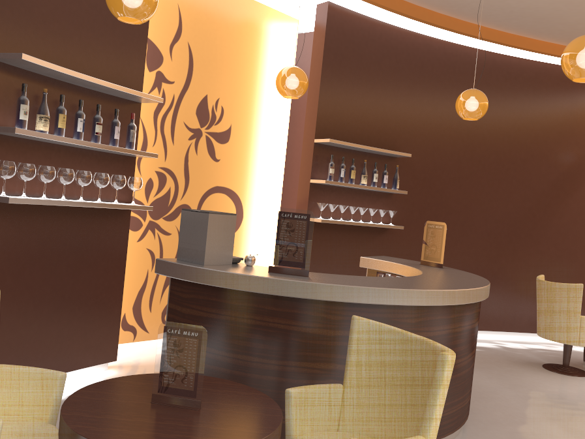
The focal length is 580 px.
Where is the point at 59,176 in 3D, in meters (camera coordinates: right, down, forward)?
(-1.60, -0.30, 3.99)

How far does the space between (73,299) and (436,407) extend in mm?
3063

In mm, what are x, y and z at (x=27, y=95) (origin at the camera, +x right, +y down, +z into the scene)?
(-1754, -821, 3845)

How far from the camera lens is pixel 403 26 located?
7164 mm

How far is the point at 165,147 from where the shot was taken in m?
5.89

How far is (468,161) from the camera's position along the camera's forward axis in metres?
7.55

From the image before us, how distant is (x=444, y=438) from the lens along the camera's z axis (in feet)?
13.0

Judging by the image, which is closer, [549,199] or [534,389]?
[534,389]

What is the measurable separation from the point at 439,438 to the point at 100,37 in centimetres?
375

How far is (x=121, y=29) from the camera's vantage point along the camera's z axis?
452cm

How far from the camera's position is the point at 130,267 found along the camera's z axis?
225 inches

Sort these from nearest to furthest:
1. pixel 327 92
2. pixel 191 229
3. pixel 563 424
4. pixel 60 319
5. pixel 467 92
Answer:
pixel 191 229 < pixel 60 319 < pixel 563 424 < pixel 467 92 < pixel 327 92

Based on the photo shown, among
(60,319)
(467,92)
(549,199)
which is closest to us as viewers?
(60,319)

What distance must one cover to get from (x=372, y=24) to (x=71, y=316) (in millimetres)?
4620

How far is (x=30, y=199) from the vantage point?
364 cm

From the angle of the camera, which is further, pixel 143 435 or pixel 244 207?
pixel 244 207

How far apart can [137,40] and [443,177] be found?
4325 mm

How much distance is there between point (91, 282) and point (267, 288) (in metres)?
1.81

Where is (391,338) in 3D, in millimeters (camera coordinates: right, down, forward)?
(483, 578, 2815)

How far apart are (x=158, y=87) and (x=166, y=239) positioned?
1.53 m

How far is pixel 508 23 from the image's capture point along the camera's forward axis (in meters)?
7.01

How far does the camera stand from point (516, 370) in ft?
20.4

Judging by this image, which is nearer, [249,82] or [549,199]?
[249,82]
